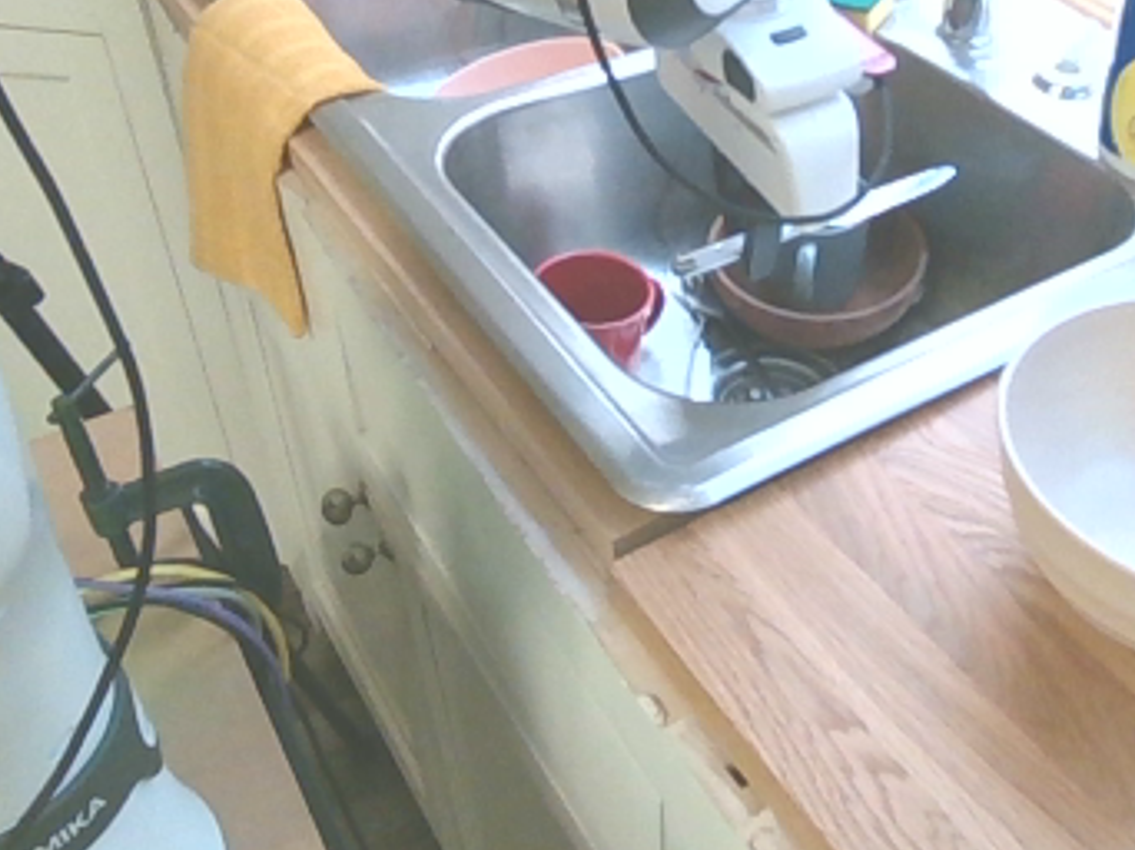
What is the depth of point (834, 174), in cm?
72.3
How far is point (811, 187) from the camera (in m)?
0.720
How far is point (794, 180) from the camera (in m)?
0.717
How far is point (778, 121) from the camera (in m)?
0.706
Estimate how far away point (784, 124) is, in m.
0.706
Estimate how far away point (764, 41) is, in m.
0.708
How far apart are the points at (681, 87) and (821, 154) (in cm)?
16.0
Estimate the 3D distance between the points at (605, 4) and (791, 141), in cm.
13.9
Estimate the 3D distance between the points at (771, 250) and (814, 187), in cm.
13.7
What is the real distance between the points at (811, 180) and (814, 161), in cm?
1.2
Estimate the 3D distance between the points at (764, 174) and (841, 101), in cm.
7.0
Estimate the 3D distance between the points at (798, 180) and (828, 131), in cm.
3.2
